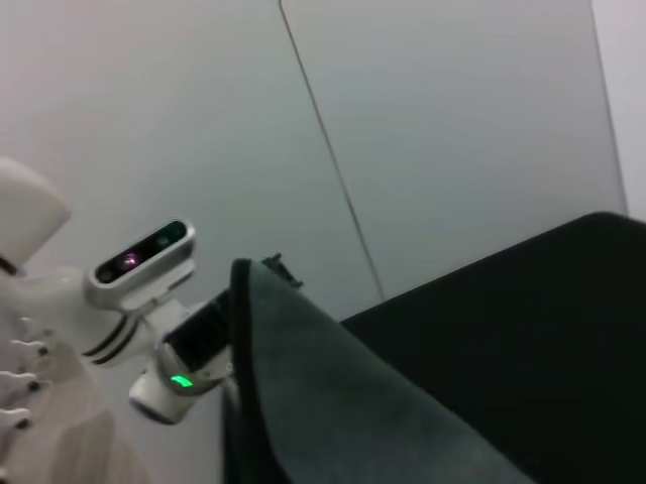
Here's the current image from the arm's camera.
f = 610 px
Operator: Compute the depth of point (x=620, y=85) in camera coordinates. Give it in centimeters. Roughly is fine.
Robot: Approximately 78 cm.
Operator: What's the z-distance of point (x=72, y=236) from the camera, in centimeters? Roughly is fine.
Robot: Approximately 70 cm.
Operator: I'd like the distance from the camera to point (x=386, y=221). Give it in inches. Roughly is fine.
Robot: Approximately 31 in.
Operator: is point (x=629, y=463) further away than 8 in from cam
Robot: Yes.
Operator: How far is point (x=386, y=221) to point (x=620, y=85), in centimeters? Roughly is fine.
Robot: Approximately 34 cm.
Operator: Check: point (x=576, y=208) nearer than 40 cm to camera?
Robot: No.
